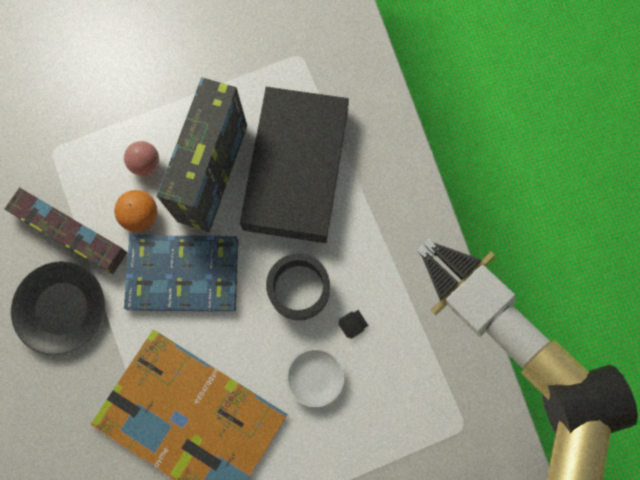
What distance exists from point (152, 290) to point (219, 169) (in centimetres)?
21.5

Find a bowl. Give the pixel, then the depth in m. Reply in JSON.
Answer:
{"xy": [315, 377], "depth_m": 1.123}

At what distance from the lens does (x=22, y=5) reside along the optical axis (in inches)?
50.33

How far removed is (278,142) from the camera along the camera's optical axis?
1160 mm

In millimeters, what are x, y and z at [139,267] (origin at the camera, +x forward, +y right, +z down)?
(1149, -282, 43)

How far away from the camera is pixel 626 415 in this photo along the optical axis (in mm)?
743

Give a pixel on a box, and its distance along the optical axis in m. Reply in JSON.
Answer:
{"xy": [66, 230], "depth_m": 1.145}

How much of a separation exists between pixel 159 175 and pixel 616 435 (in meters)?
1.274

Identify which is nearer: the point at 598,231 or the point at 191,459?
the point at 191,459

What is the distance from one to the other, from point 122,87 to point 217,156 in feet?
0.901

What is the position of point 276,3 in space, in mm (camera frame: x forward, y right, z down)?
(1273, -75, -409)

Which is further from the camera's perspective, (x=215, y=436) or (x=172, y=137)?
(x=172, y=137)

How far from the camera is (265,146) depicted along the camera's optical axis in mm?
1159

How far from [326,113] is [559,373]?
58.1 cm

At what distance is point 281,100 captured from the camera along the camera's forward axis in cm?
117.6

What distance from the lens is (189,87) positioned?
1.240 metres

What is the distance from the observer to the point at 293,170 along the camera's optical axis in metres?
1.150

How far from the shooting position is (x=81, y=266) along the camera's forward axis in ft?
3.781
